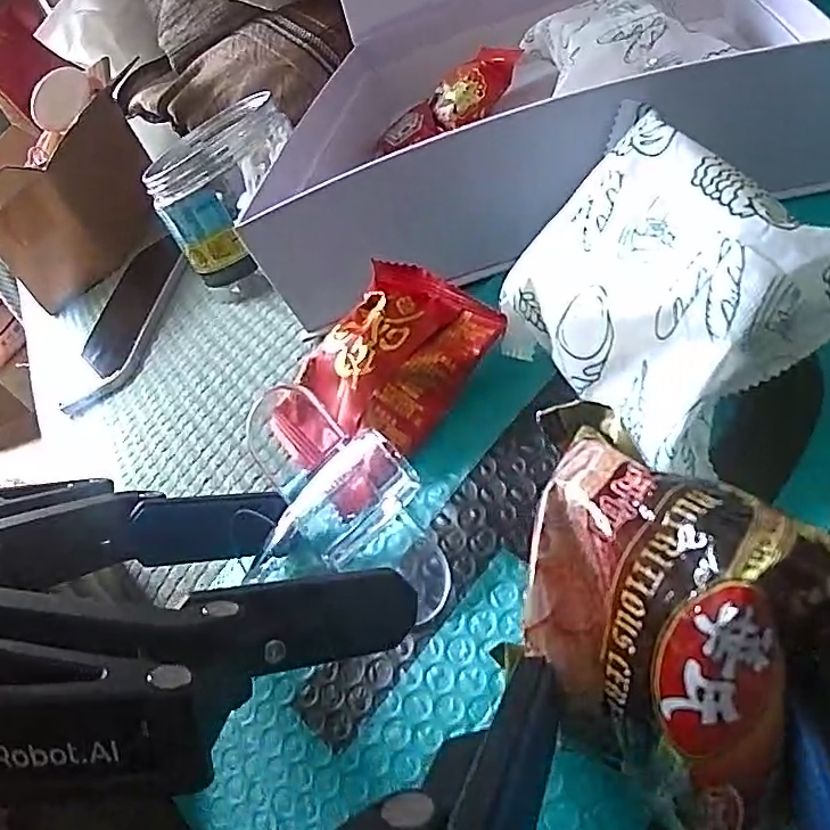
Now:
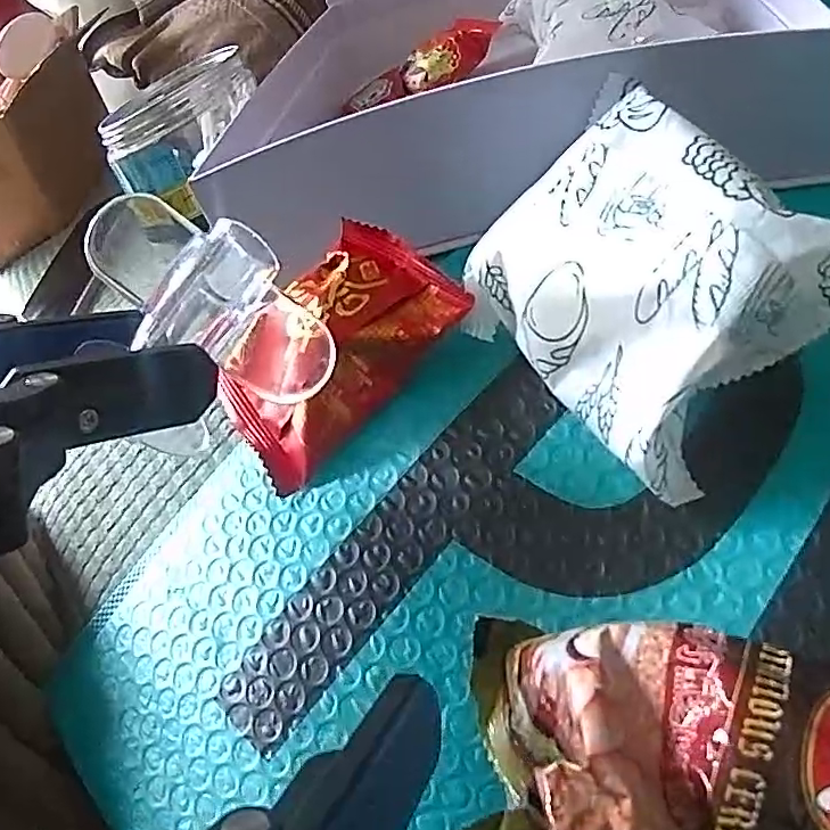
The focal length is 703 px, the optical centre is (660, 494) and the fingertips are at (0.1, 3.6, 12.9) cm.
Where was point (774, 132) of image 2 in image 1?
[785, 143]
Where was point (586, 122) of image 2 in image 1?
[603, 149]
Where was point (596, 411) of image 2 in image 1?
[626, 423]
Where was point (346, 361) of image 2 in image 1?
[396, 390]
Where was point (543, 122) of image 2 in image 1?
[563, 152]
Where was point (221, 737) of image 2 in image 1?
[296, 737]
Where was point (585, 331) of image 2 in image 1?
[612, 349]
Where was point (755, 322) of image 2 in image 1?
[766, 332]
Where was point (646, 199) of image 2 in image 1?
[659, 222]
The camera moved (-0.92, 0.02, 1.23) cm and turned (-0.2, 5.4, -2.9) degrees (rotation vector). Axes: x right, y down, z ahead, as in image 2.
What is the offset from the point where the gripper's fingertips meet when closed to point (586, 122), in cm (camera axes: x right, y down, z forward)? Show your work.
In image 1: (603, 149)
Lens distortion: too large to triangulate
Depth by eye ≈ 19.4 cm
Right of the camera ≈ -2.3 cm
Down from the camera ≈ -11.5 cm
From the fingertips = (right, down, depth) - fingertips = (-2.3, -11.5, 19.4) - (0.1, 3.6, 12.9) = (-2.4, -15.1, 6.5) cm
Would the fingertips close on that exact spot? no
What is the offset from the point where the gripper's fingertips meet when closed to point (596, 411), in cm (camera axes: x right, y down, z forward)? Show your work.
In image 1: (626, 423)
Lens distortion: small
Without the rotation = (626, 423) rotated by (0.2, -5.4, 2.9) degrees = (563, 417)
Shift in x = 563 - 596 = -33 px
Pixels from centre = 563 - 660 = -97 px
Depth = (focal length · move right - pixels from centre · move ahead) / shift = (703 · (-0.92) - (-97) · 1.23) / (-33) = (-646.76 - (-119.31)) / (-33) = -527.45 / (-33) = 16.0 cm
Right of the camera = (x - centre x) · depth / focal length = (596 - 660) · 16.0 / 703 = -1.5 cm
Down from the camera = (y - centre y) · depth / focal length = (411 - 494) · 16.0 / 703 = -1.9 cm
From the fingertips = (right, down, depth) - fingertips = (-1.5, -1.9, 16.0) - (0.1, 3.6, 12.9) = (-1.6, -5.5, 3.1) cm
Would the fingertips close on that exact spot? no
